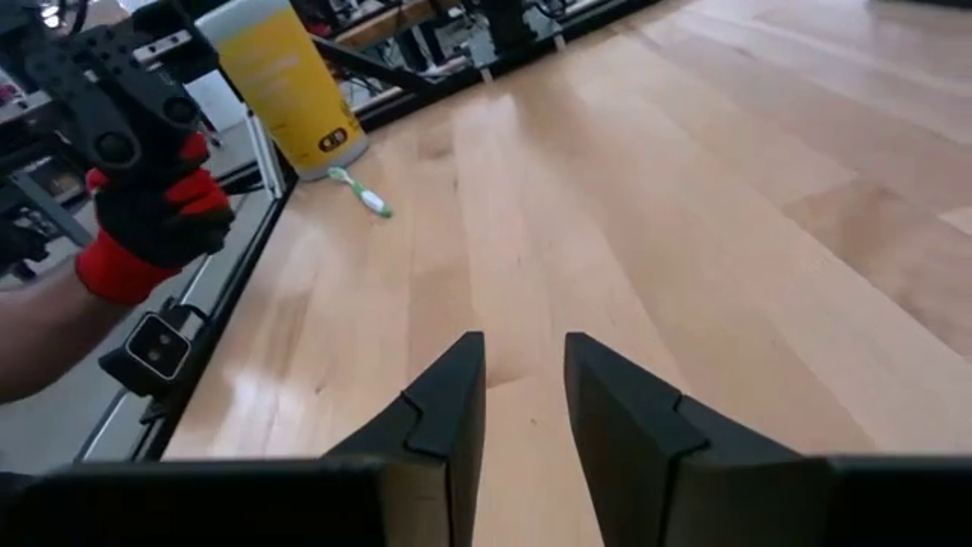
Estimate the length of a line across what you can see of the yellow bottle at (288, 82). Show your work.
True span ≈ 10.7 cm
Endpoints: (248, 106), (324, 61)
Apparent span = sqrt((324 - 248)^2 + (106 - 61)^2) = 88 px
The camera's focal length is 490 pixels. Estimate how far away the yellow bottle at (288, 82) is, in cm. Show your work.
Depth = focal length * true span / apparent span = 490 * 10.7 / 88 = 59.6 cm
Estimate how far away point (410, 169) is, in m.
0.549
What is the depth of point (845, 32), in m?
0.401
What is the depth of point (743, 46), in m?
0.456
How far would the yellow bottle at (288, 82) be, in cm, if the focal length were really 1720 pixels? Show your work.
Depth = focal length * true span / apparent span = 1720 * 10.7 / 88 = 209.1 cm
